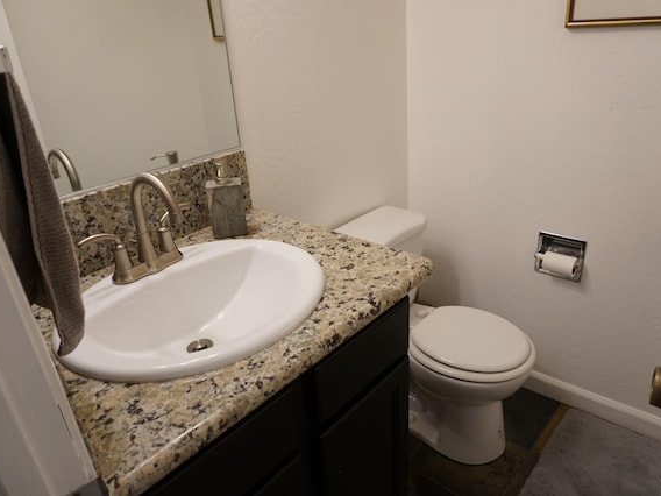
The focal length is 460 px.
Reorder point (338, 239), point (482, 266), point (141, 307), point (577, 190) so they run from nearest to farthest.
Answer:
point (141, 307) → point (338, 239) → point (577, 190) → point (482, 266)

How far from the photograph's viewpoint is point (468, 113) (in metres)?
1.66

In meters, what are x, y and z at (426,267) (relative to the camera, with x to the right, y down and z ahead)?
(0.20, 0.04, 0.97)

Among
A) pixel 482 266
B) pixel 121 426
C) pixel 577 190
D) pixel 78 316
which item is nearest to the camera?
pixel 78 316

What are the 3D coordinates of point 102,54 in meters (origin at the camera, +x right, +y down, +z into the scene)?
(-0.49, -0.41, 1.00)

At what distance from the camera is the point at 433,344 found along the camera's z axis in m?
1.47

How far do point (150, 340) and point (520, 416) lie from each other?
1.42m

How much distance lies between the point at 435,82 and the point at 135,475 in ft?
5.18

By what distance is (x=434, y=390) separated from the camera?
4.84 ft

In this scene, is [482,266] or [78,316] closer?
[78,316]

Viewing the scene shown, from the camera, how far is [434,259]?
1.98 meters

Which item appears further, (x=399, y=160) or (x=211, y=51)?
(x=399, y=160)

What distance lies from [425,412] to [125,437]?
130 cm

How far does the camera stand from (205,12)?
1.15 metres

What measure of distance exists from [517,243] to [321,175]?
771 millimetres

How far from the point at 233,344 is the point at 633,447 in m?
1.54

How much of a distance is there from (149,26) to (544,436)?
1760 millimetres

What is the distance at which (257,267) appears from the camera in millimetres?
1051

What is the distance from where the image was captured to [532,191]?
5.24 feet

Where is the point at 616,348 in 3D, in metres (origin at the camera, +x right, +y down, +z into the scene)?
(0.98, 0.35, 1.57)

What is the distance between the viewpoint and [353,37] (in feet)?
4.96

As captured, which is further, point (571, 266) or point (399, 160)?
point (399, 160)

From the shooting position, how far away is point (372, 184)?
175 centimetres
